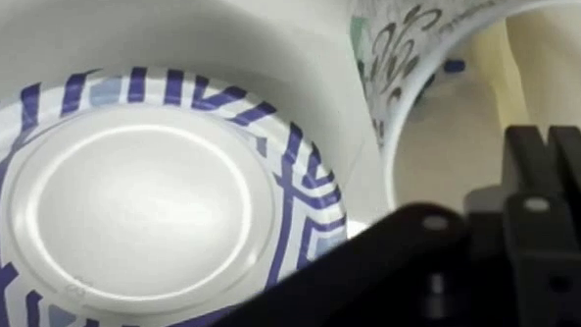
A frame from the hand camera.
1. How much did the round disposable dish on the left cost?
The price of the dish cannot be determined from this photo.
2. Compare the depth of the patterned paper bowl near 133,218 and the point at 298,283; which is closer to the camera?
point at 298,283
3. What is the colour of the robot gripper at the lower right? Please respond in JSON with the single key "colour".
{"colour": "black"}
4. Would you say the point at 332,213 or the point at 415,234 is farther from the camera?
point at 332,213
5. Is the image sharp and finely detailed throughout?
No, the image is somewhat soft and blurry, with little fine detail.
